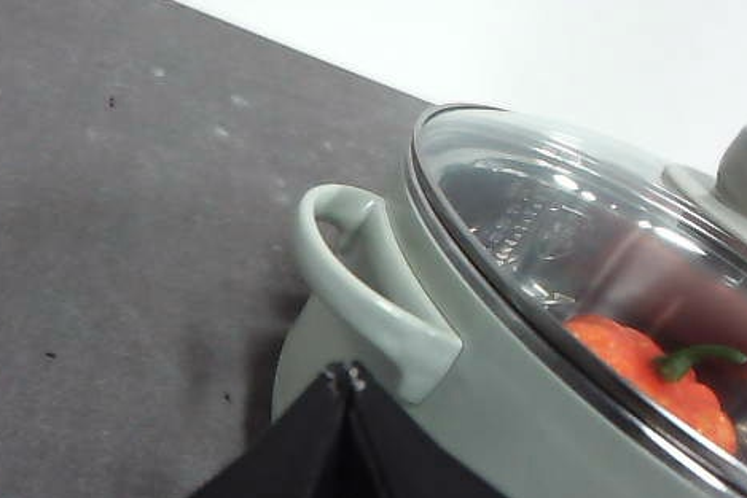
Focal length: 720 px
Query: how far is the lid at (703, 287) off the gripper centerline, left or right in centimeters? Roughly is fine.
Result: 16 centimetres to the right
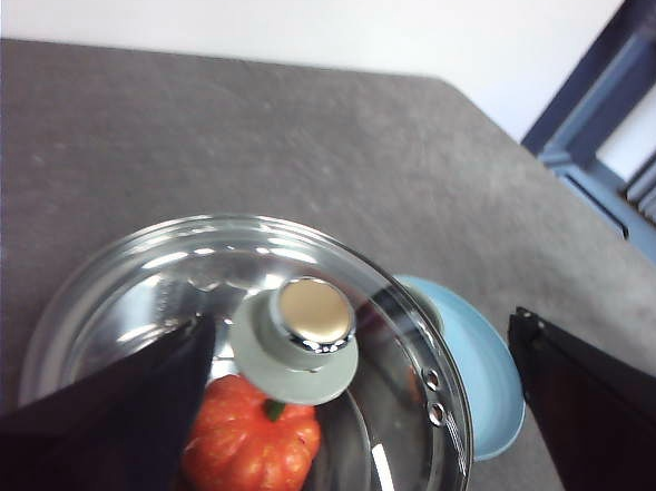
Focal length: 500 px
Query: how far is the lid at (409, 408) off the gripper centerline, left or right in centimeters? Roughly is fine.
Result: 3 centimetres to the right
